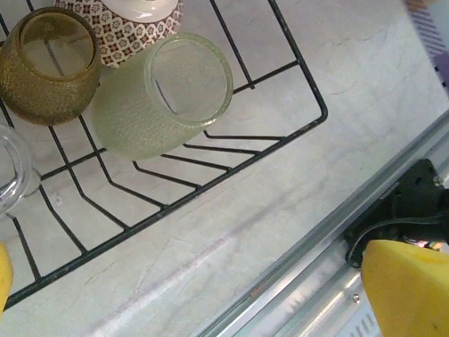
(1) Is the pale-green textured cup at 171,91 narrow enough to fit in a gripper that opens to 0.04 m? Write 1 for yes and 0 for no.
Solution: 0
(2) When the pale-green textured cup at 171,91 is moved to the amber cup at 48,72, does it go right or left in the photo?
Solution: Left
